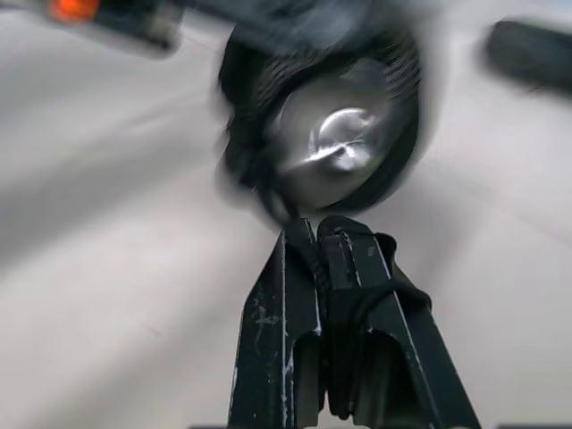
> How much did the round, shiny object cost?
Can't tell from the photo
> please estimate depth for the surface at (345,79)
5.5 inches
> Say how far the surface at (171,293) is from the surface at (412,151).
4.9 inches
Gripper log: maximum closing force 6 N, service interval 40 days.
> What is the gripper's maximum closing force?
The gripper's maximum closing force is 6 N.
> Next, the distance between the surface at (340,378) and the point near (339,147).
3.9 inches
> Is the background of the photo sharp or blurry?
Blurry
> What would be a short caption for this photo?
Black gripper over a pale surface
